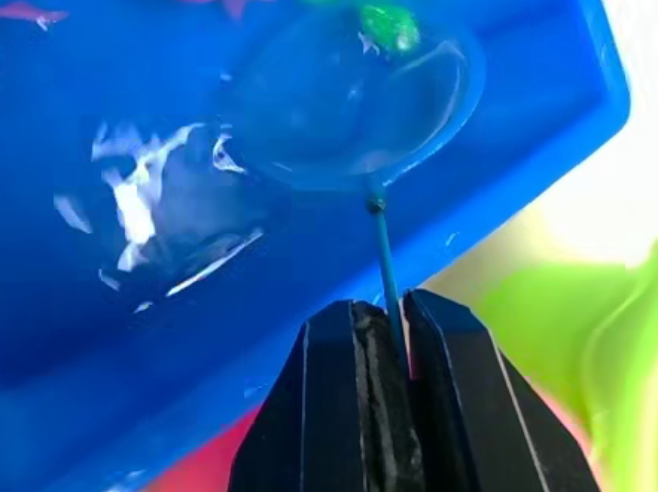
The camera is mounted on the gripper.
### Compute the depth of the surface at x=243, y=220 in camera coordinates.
0.178 m or so.

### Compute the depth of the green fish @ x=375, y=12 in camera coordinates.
0.181 m or so.

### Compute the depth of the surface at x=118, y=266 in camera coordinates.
0.163 m or so.

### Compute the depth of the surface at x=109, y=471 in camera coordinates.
0.112 m or so.

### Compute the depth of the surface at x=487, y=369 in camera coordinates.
0.068 m or so.

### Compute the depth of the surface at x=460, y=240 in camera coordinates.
0.159 m or so.

